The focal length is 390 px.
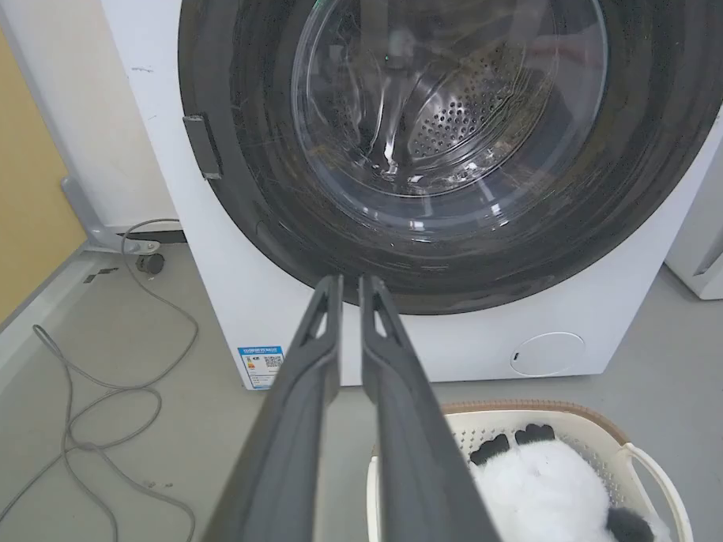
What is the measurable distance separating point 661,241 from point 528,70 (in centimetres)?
28.0

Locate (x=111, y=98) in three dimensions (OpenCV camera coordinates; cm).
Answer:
(-56.9, -39.3, 84.9)

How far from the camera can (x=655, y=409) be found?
625mm

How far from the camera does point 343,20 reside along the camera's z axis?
0.355m

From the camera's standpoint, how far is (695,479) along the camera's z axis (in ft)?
1.757

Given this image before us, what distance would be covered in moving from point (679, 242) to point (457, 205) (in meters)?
0.671

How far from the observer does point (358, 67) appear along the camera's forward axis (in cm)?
39.0

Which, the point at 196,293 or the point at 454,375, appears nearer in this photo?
the point at 454,375

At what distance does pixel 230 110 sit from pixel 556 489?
51.6cm

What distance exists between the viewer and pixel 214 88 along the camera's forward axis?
0.339 meters

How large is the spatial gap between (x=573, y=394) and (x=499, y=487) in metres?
0.289

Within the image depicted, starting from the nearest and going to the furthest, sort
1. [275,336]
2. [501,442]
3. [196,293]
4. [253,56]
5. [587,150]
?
1. [253,56]
2. [587,150]
3. [501,442]
4. [275,336]
5. [196,293]

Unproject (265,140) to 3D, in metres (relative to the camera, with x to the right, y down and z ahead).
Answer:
(-0.097, -0.132, 0.385)

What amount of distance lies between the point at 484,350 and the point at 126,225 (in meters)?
1.013

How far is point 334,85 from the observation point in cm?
39.6

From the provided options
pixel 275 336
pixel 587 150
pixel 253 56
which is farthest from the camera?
pixel 275 336

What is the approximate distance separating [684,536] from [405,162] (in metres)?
0.470

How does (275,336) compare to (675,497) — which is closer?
(675,497)

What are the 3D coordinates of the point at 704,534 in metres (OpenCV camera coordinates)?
(0.446, 0.344, 0.481)

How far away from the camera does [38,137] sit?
33.29 inches

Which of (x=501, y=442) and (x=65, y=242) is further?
(x=65, y=242)

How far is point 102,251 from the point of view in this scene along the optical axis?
1075mm

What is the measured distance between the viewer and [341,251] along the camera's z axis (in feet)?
1.490
